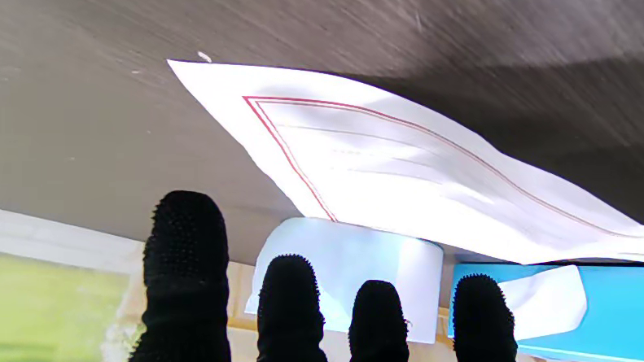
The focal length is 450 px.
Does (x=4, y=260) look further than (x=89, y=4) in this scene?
Yes

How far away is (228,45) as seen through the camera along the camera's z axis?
112 millimetres

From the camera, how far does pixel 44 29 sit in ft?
0.393

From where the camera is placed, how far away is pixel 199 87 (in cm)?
13.3

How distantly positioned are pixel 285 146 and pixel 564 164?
97mm

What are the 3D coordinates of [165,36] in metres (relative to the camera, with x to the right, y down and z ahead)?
(-0.037, -0.034, 0.113)

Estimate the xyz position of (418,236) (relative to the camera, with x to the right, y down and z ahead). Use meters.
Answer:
(0.061, 0.035, 0.272)

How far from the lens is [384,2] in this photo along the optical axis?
0.089m

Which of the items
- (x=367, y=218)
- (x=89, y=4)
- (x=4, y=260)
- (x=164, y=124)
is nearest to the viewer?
(x=89, y=4)

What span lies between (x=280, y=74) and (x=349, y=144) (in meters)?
0.043

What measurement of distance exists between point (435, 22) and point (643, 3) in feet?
0.122

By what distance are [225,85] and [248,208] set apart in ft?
0.456

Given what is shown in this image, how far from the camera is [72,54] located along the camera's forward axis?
0.425 feet

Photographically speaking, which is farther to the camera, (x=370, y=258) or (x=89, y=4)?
(x=370, y=258)

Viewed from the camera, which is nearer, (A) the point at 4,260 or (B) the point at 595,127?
(B) the point at 595,127

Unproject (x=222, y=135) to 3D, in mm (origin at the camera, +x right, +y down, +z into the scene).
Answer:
(-35, -16, 166)

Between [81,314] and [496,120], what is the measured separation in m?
0.438

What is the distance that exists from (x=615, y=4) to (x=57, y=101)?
0.540ft

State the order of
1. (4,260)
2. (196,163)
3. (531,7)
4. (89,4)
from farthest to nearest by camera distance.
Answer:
(4,260) > (196,163) > (89,4) > (531,7)

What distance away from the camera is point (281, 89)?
0.127 metres

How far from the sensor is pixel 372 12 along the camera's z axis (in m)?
0.092

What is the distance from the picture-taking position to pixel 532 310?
281mm

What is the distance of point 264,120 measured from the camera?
14.7 cm
